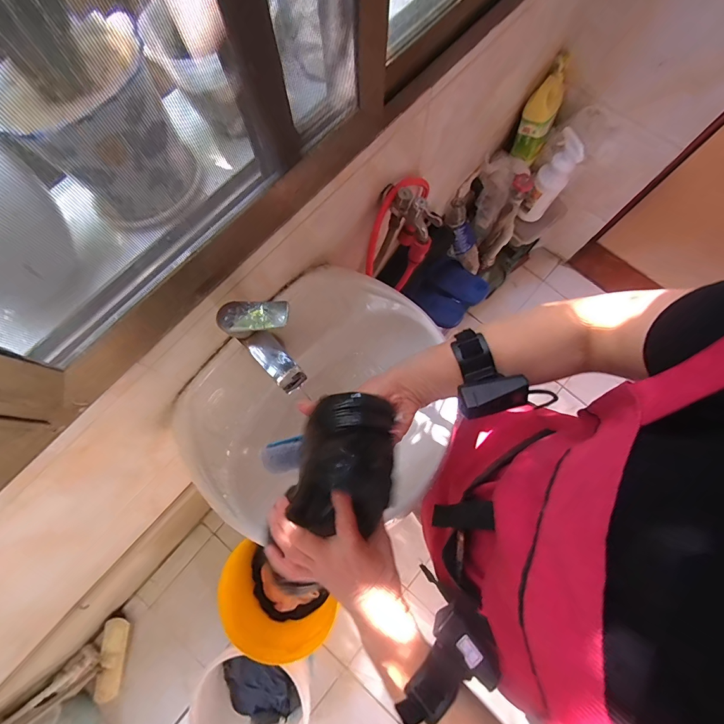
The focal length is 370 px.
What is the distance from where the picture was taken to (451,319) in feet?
3.158

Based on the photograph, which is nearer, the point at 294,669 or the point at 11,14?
the point at 11,14

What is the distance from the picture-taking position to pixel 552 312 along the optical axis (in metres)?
0.376

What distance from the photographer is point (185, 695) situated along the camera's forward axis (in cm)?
114.5

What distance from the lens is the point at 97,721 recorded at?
1.089m

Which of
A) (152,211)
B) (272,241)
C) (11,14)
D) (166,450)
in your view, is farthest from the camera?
(166,450)

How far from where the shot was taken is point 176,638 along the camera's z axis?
1182mm

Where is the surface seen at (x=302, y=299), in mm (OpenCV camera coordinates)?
(-101, -107, 635)

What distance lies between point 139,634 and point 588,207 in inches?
78.26

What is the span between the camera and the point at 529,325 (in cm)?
38.7

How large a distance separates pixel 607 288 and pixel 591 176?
1.750 ft

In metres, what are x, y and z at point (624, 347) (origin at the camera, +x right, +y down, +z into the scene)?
(0.237, -0.013, 0.334)

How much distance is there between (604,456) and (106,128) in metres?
0.533

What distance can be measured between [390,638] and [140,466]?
0.561 meters

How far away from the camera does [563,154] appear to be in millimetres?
988

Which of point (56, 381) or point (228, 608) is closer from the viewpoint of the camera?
point (56, 381)

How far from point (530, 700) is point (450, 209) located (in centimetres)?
104.8

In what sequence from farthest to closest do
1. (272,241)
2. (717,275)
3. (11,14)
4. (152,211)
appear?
(717,275)
(272,241)
(152,211)
(11,14)

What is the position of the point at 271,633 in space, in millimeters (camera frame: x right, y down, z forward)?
(-216, 646, 884)

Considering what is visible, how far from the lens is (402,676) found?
34.5 centimetres

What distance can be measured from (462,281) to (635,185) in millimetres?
653

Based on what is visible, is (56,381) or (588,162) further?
(588,162)

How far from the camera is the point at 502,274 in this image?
128.1cm
